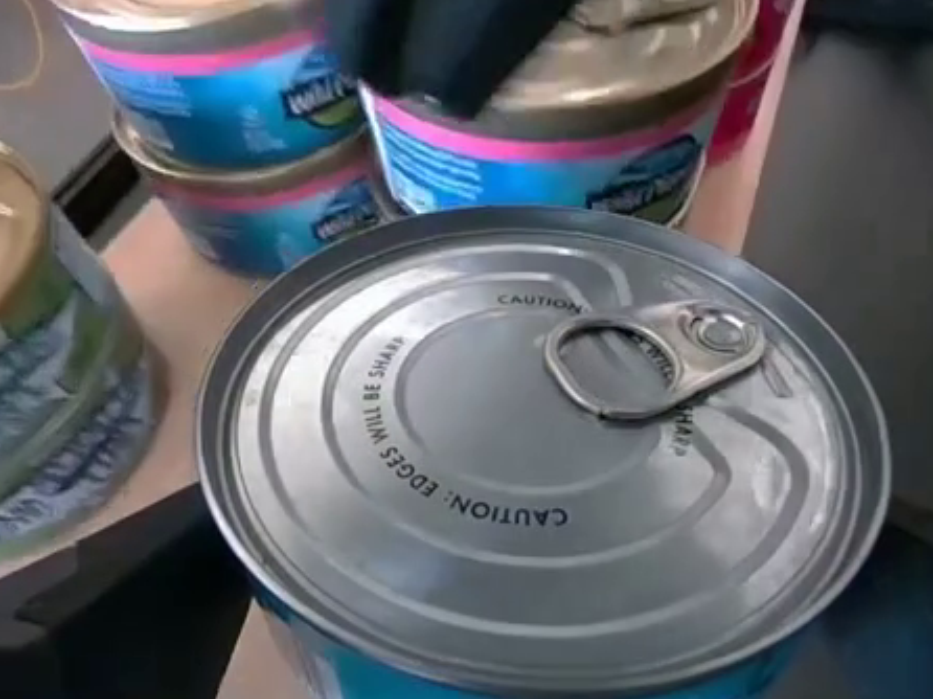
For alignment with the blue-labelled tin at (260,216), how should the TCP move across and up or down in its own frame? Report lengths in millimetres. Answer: Left 70 mm / up 30 mm
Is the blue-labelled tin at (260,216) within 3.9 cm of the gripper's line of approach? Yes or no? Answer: No
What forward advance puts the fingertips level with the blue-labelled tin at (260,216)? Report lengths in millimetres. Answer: 106 mm
